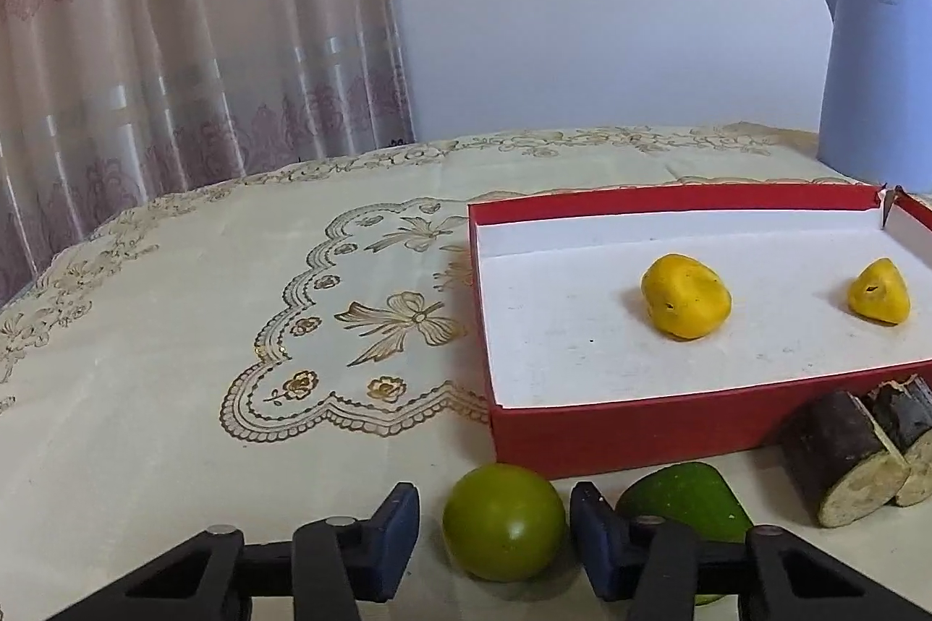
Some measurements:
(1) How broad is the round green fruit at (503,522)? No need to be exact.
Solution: 3 centimeters.
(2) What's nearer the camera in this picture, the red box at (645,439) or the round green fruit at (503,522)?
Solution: The round green fruit.
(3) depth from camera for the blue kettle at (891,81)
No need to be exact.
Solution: 37 centimeters.
